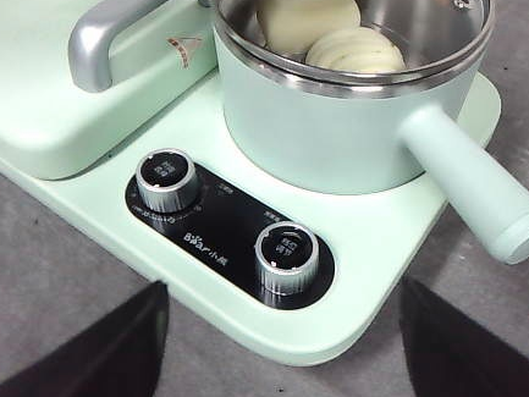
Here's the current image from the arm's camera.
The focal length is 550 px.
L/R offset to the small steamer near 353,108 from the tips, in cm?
Around 3.4 cm right.
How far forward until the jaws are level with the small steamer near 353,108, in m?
Something like 0.158 m.
